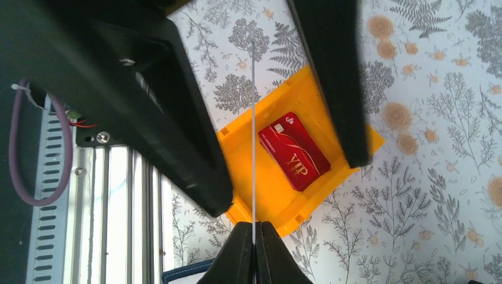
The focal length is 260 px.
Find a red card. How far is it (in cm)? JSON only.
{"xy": [288, 143], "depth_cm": 31.9}
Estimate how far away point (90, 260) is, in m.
0.294
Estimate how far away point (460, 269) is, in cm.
31.3
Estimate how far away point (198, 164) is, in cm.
7.2
